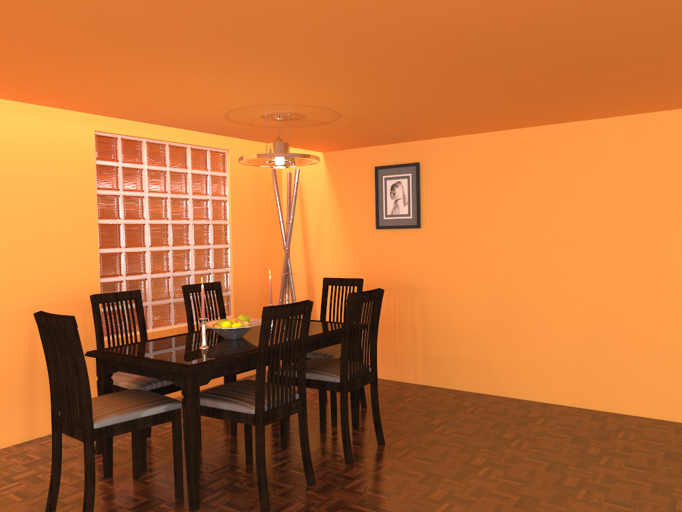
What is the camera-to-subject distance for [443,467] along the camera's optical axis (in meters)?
2.71

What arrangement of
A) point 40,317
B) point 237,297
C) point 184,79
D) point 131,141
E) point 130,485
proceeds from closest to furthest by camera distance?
point 40,317 → point 184,79 → point 130,485 → point 131,141 → point 237,297

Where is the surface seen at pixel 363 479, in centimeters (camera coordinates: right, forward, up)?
(10, 259, -98)

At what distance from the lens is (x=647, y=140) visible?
10.8 feet

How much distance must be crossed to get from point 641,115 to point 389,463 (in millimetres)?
2344

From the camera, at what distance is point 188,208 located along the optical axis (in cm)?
408

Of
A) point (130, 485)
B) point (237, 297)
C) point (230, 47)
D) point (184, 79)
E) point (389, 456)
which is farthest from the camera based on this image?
point (237, 297)

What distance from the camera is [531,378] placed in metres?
3.73

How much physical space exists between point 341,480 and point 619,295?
76.9 inches

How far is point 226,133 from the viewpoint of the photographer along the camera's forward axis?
12.0 feet

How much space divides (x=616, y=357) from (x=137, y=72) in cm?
295

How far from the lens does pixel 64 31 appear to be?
71.5 inches

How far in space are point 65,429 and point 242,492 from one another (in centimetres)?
75

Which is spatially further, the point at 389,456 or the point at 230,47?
the point at 389,456

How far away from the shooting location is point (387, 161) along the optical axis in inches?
168

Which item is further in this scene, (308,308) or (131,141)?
(131,141)

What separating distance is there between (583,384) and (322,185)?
7.67 ft

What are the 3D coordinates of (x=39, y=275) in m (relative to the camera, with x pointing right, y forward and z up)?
(-1.64, 3.22, -0.10)

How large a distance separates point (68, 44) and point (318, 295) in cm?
302

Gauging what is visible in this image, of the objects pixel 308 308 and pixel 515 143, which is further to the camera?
pixel 515 143

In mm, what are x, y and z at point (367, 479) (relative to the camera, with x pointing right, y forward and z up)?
(115, 2592, -978)

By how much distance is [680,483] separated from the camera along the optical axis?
8.16 feet

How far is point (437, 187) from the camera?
13.3 feet
